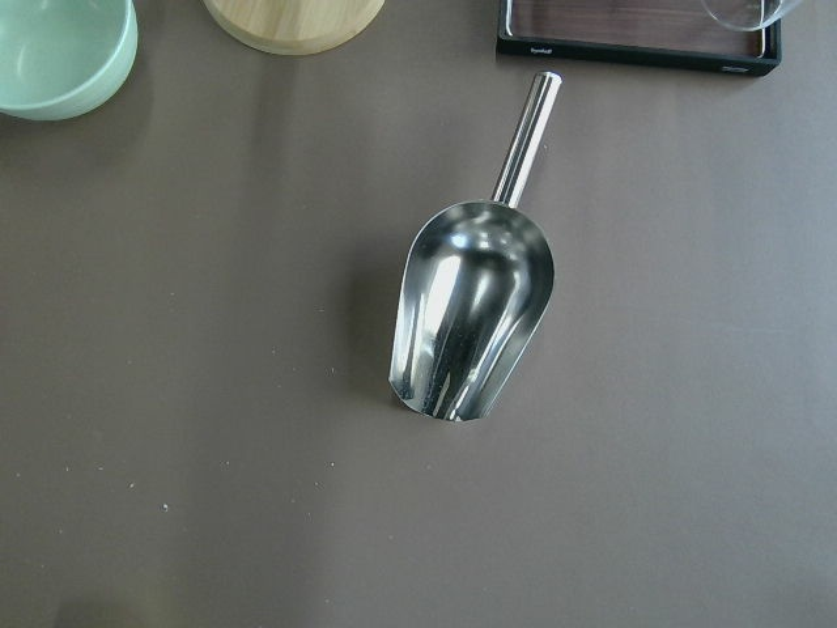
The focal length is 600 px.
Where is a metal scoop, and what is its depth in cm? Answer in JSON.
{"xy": [478, 274], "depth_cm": 41.1}
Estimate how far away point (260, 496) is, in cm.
40.3
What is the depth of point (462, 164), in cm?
44.5
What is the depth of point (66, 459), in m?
0.405
